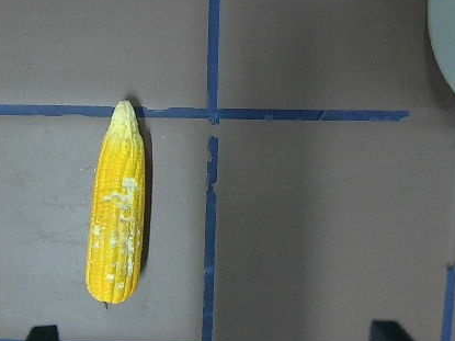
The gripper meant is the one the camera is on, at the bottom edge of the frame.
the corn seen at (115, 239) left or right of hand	left
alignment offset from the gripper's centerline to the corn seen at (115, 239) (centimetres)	6.4 to the left / 5.2 down
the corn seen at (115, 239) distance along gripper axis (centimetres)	28.7
